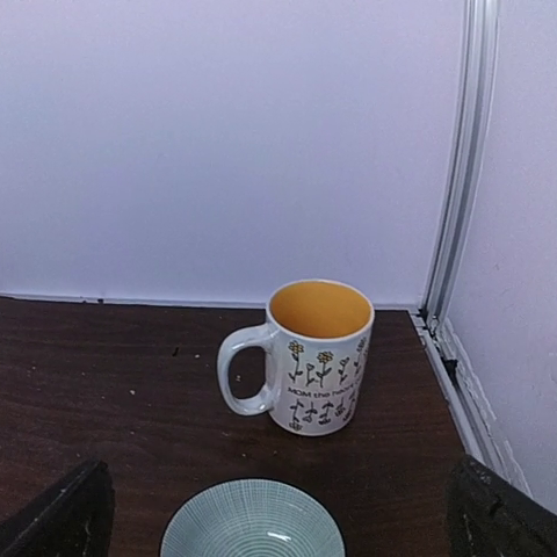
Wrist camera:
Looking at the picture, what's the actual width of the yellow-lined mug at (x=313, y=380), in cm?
About 11.1 cm, judging by the image.

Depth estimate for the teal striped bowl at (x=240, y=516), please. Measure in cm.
Close to 23.4 cm.

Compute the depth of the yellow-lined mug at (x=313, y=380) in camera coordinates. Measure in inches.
The depth is 11.5 in.

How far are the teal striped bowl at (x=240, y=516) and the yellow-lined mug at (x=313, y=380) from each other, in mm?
I'd say 117 mm.

